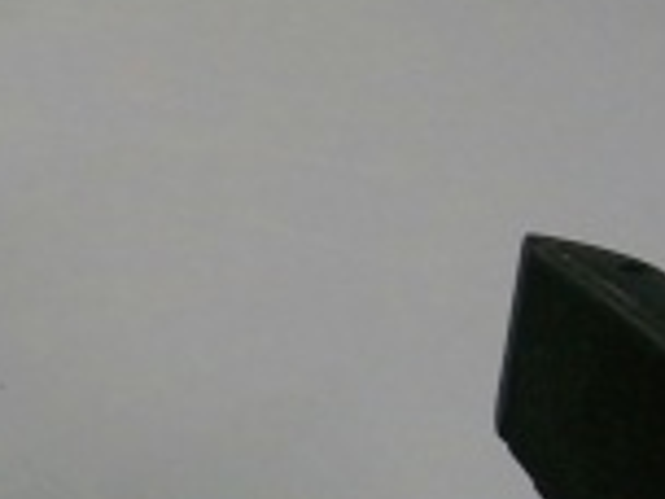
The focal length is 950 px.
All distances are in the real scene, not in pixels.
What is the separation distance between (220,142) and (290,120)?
26mm

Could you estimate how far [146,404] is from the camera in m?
0.167

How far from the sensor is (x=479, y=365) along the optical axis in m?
0.214

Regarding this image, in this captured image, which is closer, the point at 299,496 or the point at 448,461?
the point at 299,496

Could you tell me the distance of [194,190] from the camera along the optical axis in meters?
0.215

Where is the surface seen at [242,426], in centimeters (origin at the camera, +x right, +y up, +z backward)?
(-1.6, -3.2, -17.3)

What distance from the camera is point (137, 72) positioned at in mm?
239

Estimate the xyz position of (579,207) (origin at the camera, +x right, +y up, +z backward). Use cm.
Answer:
(6.4, 1.1, -27.8)

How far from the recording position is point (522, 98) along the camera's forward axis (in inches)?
12.25

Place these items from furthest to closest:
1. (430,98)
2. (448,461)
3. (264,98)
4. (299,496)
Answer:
(430,98) → (264,98) → (448,461) → (299,496)

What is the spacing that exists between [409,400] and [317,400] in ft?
0.068

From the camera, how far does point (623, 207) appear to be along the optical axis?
0.941 feet

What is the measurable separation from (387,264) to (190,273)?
0.051 m

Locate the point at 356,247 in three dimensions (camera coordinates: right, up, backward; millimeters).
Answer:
(4, 1, -225)

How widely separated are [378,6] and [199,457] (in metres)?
0.194

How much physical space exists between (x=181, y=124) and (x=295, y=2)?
85mm

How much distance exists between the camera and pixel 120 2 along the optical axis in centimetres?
25.9

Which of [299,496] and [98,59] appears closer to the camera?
[299,496]

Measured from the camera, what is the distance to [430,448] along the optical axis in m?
0.191

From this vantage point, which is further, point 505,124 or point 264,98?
point 505,124

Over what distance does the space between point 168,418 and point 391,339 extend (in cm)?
5.8

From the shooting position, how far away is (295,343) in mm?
195

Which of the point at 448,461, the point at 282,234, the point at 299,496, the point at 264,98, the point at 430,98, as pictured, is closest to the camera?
the point at 299,496
